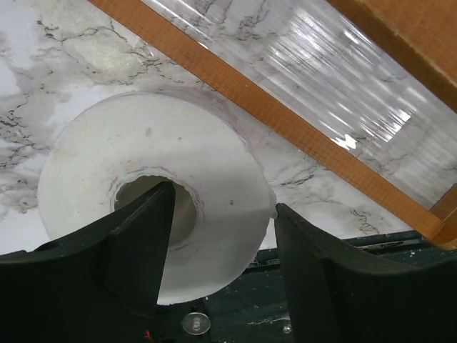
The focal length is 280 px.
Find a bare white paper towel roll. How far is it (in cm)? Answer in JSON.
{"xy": [214, 157], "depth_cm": 12.6}
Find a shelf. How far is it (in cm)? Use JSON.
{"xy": [285, 121], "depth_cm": 21.3}
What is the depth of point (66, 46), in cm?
21.2
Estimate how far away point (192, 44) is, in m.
0.19
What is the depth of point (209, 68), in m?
0.20
